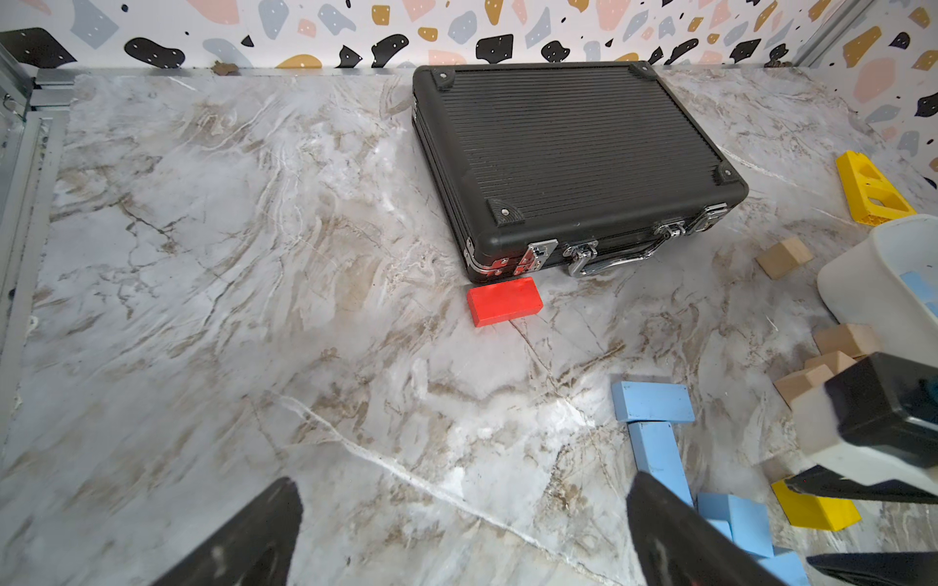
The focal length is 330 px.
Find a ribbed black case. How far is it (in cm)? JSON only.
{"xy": [578, 169], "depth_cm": 29.5}
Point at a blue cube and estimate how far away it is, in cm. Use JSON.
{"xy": [646, 401], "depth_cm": 26.5}
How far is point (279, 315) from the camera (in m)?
0.258
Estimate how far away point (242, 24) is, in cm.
35.4
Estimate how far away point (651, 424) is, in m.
0.258
